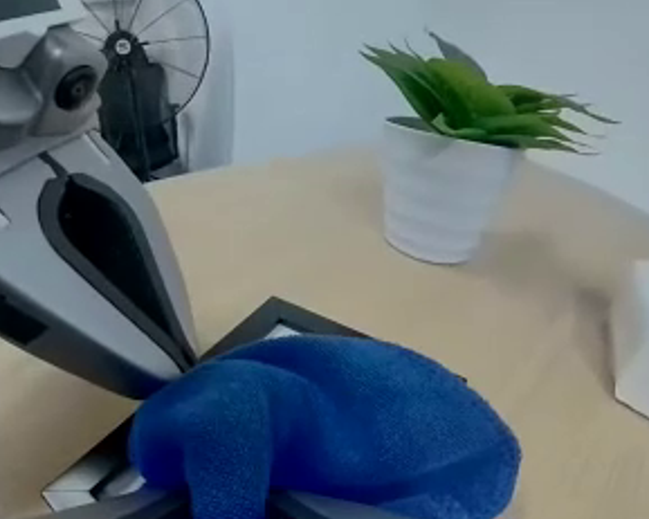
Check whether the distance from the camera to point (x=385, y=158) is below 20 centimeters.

no

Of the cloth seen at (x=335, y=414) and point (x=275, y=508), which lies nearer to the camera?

point (x=275, y=508)

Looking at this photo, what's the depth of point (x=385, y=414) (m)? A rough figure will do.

0.10 meters

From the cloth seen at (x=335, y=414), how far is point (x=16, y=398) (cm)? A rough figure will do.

16 centimeters

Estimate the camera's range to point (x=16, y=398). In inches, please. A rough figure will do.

4 inches

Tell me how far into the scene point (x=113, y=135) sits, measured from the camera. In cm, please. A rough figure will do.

169 centimeters

